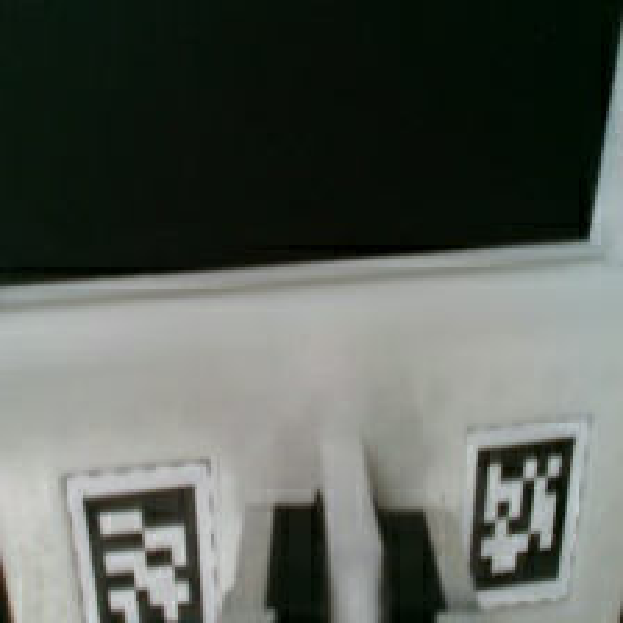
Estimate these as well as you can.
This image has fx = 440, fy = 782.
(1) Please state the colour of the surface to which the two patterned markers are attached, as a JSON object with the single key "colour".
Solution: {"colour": "white"}
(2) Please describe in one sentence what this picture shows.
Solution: The picture is a blurry close view of a pale surface bearing two square-patterned markers, with a large dark area above and the jaws of a gripper at the bottom centre.
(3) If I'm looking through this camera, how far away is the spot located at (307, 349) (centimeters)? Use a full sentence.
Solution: In this image, the depth of the spot located at (307, 349) is roughly 10.3 centimetres.
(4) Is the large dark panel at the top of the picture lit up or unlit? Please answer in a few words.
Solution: Unlit and dark
